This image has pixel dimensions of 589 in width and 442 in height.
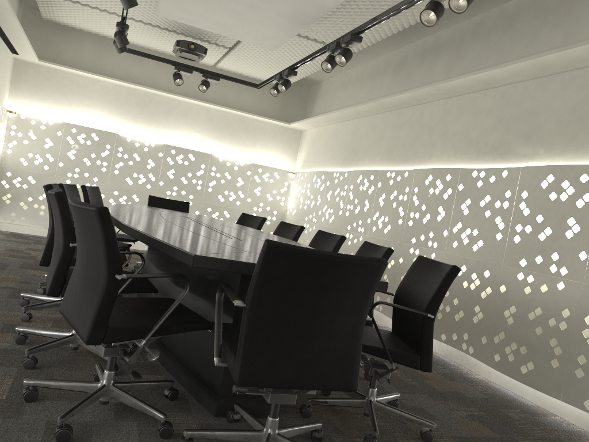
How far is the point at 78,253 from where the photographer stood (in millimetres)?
1840

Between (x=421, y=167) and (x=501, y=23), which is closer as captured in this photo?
(x=501, y=23)

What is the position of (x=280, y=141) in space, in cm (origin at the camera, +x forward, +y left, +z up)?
(723, 20, 112)

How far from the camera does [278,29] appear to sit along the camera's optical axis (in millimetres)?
3754

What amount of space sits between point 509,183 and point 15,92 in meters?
5.55

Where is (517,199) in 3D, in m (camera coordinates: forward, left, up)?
(3.29, -1.44, 0.14)

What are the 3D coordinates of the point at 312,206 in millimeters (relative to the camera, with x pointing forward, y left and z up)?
(6373, -226, 176)

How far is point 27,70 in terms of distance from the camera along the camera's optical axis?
6039mm

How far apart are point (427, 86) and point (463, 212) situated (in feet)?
3.53

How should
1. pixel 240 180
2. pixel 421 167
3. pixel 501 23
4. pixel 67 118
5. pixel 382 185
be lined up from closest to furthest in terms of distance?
pixel 501 23
pixel 421 167
pixel 382 185
pixel 67 118
pixel 240 180

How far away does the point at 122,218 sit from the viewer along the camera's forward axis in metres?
2.57

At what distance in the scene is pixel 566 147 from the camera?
3096mm

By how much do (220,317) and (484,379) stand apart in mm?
2310

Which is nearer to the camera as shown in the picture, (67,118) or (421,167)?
(421,167)

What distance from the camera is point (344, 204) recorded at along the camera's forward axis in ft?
18.2

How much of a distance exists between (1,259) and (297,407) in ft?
10.8

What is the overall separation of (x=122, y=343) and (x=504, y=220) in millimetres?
2554

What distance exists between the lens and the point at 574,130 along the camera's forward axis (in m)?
3.06

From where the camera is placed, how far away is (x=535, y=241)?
10.2 ft

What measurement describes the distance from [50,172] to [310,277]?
5481 mm

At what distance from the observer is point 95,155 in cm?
625

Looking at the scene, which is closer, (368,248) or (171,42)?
(368,248)

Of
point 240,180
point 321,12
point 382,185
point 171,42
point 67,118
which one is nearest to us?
point 321,12
